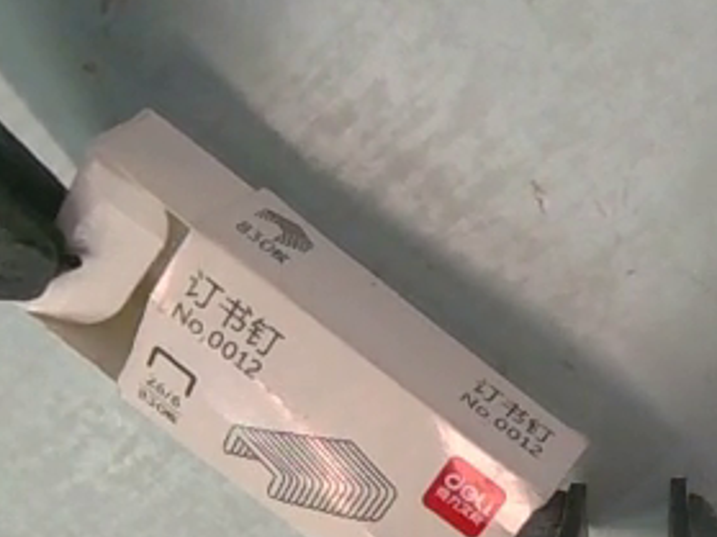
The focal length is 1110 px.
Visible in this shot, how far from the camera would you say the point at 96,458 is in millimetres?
185

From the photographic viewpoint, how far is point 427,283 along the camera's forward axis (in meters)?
0.149

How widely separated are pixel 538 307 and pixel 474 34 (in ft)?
0.113

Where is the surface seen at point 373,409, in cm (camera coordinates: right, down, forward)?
(0.2, 1.7, 13.8)

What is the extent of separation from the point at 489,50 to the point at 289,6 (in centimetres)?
2.6

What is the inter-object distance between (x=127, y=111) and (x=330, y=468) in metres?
0.055

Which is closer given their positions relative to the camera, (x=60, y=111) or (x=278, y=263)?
(x=278, y=263)

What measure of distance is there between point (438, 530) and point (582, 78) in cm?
5.8

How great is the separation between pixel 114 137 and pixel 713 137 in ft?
0.238

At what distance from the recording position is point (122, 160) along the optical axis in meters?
0.145

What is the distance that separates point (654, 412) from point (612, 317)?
0.014 meters

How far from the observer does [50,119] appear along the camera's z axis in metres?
0.166

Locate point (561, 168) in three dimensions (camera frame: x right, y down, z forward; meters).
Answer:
(0.025, -0.012, 0.136)

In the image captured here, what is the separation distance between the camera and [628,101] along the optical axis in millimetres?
129

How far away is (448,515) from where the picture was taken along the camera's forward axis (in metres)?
0.137

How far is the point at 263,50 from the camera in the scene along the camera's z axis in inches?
5.84

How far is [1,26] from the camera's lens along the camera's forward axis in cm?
16.4

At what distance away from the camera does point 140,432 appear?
179 mm

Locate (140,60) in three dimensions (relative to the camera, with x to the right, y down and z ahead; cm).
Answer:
(-2.7, -2.6, 15.7)
